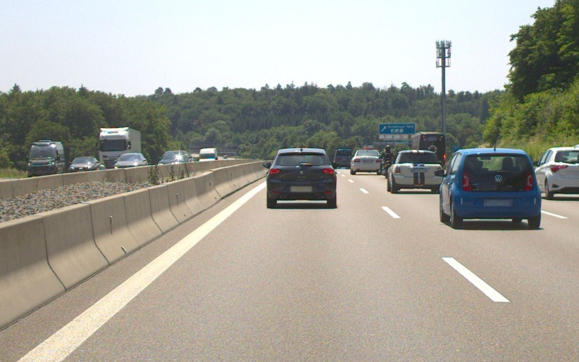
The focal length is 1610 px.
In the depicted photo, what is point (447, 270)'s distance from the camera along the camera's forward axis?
1904 cm

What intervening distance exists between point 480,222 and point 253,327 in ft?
49.0

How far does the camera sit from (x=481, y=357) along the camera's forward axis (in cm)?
1139

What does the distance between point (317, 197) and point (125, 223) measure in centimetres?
1595

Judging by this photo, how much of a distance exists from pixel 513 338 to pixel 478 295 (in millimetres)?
3467

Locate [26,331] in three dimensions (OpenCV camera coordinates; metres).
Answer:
(-2.11, 1.19, 12.92)

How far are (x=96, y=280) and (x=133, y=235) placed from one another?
438 centimetres

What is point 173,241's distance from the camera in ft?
81.5

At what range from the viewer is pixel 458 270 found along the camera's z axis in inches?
748

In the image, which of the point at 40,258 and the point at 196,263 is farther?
the point at 196,263

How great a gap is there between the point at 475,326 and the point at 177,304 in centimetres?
314

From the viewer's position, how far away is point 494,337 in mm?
12573

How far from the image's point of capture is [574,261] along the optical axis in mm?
20495

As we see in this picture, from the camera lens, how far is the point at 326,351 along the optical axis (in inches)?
461

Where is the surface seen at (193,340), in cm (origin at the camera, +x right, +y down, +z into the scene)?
(-73, 121, 1236)

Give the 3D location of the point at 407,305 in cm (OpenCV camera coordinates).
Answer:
(110, 115, 1498)

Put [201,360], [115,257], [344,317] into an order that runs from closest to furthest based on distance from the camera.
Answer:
[201,360] → [344,317] → [115,257]

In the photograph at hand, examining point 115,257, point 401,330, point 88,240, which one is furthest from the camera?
point 115,257

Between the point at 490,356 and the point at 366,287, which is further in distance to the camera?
the point at 366,287

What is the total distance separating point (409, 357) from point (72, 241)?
654 cm

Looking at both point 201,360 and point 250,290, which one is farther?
point 250,290

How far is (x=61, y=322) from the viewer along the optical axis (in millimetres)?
13526

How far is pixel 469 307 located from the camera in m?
14.8
